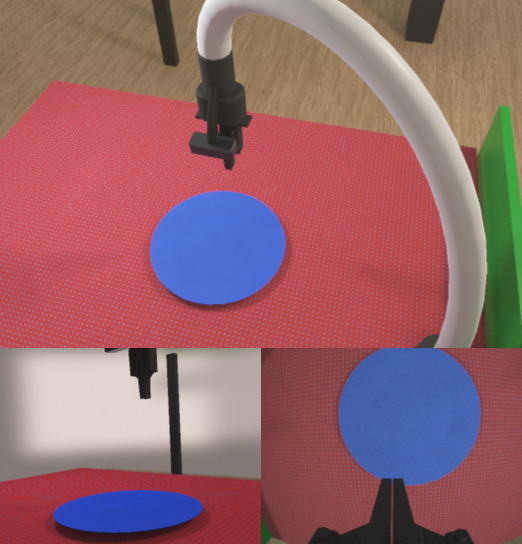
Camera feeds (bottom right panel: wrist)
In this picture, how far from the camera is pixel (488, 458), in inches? It's about 11.5 in away.
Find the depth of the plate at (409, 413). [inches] The camera is 10.8 in from the plate at (409, 413).
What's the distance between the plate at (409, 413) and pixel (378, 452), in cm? I'd say 9.1 cm.
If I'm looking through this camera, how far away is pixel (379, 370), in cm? Roughly 25.1 cm from the viewpoint.
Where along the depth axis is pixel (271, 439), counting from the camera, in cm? 30.6 cm, roughly.
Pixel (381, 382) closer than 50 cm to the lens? Yes.
